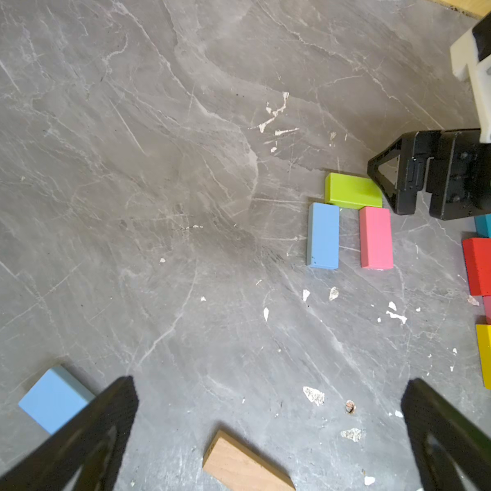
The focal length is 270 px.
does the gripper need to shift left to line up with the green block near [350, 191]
no

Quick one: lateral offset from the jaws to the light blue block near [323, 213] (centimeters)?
Just about 6 centimeters to the right.

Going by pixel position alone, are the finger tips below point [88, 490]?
No.

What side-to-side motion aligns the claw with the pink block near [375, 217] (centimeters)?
Approximately 12 centimeters to the right.

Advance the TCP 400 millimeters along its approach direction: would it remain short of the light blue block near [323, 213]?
no

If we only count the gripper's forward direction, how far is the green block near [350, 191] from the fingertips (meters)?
Looks like 0.22 meters.

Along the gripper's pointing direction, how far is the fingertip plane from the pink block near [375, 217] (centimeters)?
Looks like 20 centimeters.

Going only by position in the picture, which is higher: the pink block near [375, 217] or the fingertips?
The pink block near [375, 217] is higher in the picture.

